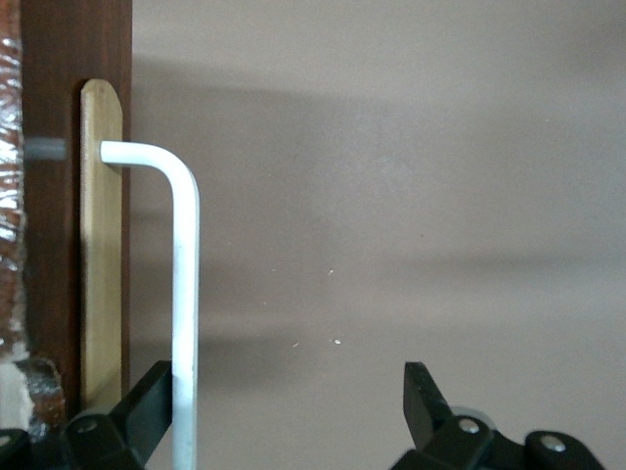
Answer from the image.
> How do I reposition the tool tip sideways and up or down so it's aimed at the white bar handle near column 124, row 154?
0.056 meters left and 0.094 meters up to line up with the white bar handle near column 124, row 154.
